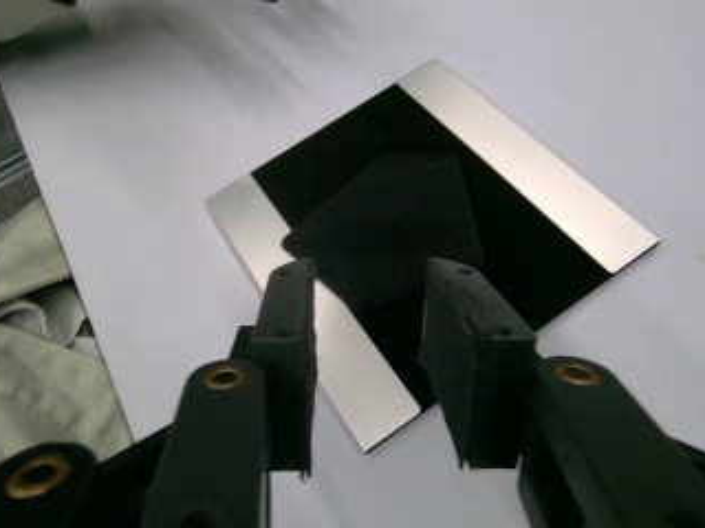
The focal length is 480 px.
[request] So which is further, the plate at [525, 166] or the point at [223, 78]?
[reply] point at [223, 78]
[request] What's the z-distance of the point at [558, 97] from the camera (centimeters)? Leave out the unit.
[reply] 26.7
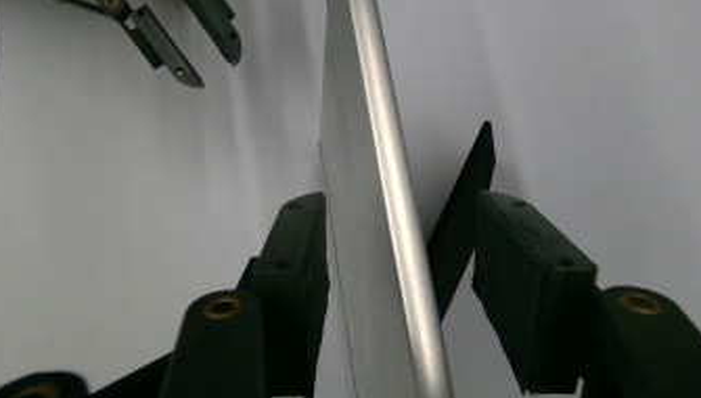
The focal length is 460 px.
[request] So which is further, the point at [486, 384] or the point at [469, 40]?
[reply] point at [469, 40]
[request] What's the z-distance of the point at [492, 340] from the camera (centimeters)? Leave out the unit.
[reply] 21.8
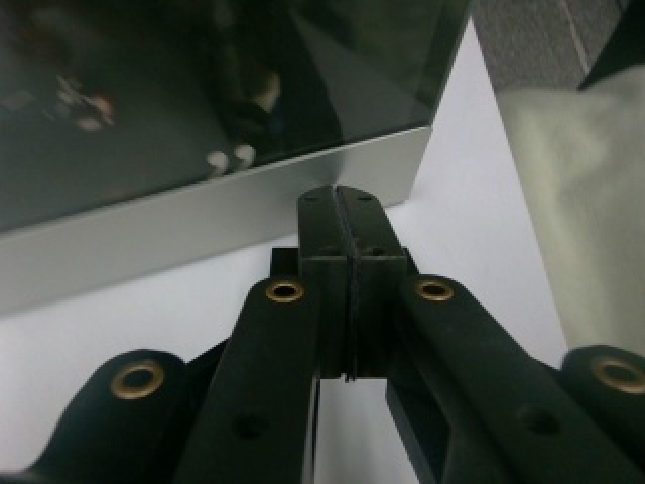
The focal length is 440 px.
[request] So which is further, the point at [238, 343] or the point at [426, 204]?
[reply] point at [426, 204]
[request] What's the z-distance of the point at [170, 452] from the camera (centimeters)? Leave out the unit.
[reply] 5.2
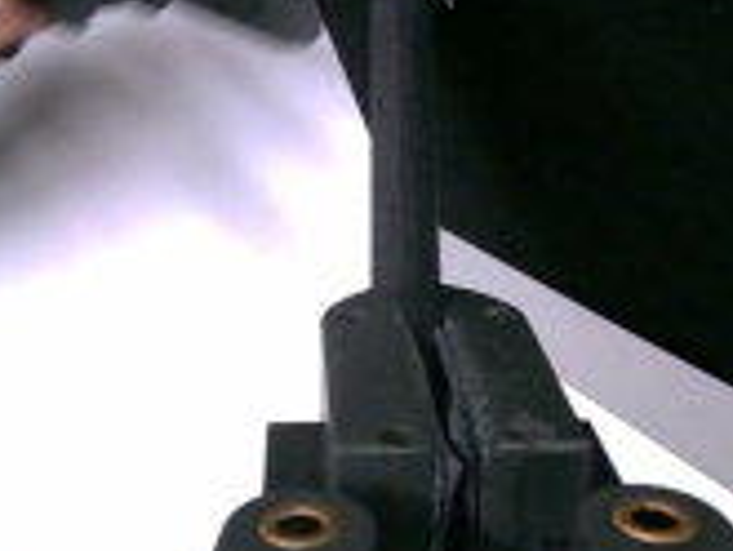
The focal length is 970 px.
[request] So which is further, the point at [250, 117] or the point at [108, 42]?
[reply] point at [108, 42]
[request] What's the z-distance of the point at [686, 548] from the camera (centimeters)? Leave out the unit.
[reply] 6.7
